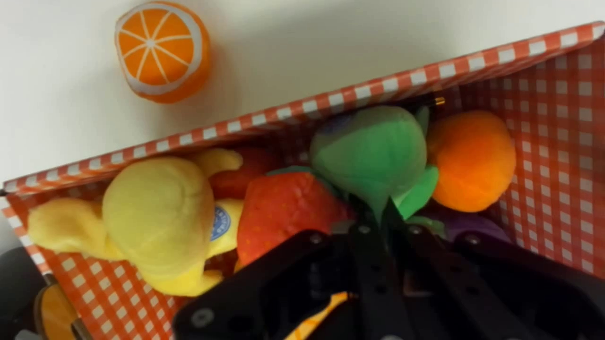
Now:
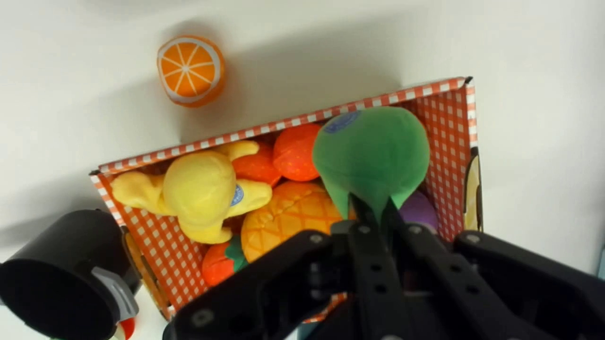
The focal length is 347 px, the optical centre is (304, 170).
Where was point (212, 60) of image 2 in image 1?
[190, 33]
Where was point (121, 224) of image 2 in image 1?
[45, 271]
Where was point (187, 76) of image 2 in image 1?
[153, 54]
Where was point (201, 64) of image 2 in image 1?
[173, 37]
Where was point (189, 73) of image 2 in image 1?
[156, 50]
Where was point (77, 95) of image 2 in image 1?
[20, 93]
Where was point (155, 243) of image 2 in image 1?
[102, 298]
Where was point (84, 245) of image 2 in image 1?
[13, 297]
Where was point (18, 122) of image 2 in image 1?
out of view
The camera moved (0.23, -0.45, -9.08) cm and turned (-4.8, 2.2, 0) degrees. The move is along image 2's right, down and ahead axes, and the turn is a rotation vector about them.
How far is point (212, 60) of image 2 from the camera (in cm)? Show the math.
Same point in image 1: (190, 33)
Lens distortion: small
Corrected for the turn = (190, 33) rotated by (4.8, -2.2, 0) degrees = (170, -4)
Shift in y = -4 - 60 = -64 px
Pixels from centre = -4 - 170 = -174 px
Depth = (focal length × move down - pixels from centre × move ahead) / shift = (347 × (-0.45) - (-174) × (-9.08)) / (-64) = (-156.15 - 1579.92) / (-64) = -1736.07 / (-64) = 27.1 cm
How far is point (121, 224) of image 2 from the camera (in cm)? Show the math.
Same point in image 1: (45, 271)
Lens distortion: small
Corrected for the turn = (45, 271) rotated by (4.8, -2.2, 0) degrees = (29, 243)
Shift in x = 29 - 121 = -92 px
Pixels from centre = 29 - 304 = -275 px
Depth = (focal length × move right - pixels from centre × move ahead) / shift = (347 × 0.23 - (-275) × (-9.08)) / (-92) = (79.81 - 2497) / (-92) = -2417.19 / (-92) = 26.3 cm
